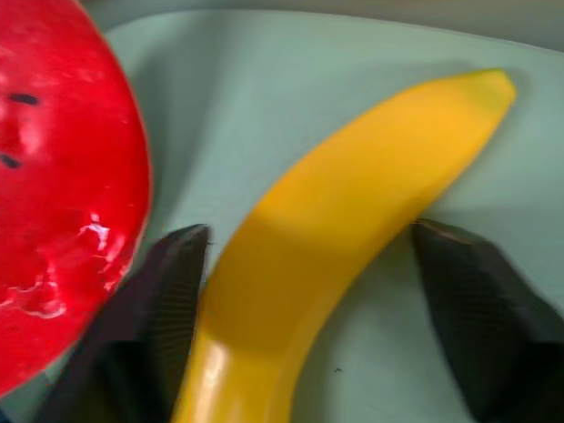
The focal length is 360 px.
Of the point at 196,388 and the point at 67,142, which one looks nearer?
the point at 196,388

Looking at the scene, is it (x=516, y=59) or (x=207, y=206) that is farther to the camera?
(x=207, y=206)

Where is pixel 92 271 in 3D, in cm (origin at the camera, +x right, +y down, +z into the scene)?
(-6.7, 2.1, 12.5)

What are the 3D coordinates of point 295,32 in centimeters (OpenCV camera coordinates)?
(0.5, -6.4, 12.8)

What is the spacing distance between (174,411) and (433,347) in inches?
2.56

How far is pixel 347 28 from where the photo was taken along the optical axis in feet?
0.40

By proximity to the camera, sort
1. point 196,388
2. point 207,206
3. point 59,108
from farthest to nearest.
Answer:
point 207,206 → point 59,108 → point 196,388

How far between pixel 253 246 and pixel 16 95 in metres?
0.08

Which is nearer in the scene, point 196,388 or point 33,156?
point 196,388

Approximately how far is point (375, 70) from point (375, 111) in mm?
26

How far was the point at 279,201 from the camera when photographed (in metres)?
0.10

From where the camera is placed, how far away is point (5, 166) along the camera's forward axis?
10.6 cm

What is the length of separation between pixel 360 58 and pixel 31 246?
124 millimetres

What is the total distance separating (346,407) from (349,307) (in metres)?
0.03

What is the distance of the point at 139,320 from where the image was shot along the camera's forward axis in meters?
0.06

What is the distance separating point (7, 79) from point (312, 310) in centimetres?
10.7

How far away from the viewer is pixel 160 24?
15.2cm

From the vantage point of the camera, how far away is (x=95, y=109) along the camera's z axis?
112mm

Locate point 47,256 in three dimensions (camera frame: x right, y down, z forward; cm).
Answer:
(-7.8, 1.5, 11.7)

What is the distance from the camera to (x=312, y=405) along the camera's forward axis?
3.99 inches

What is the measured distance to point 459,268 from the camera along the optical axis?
2.99 inches

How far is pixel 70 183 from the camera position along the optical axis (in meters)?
0.12

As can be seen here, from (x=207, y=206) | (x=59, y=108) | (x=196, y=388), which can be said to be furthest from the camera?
(x=207, y=206)
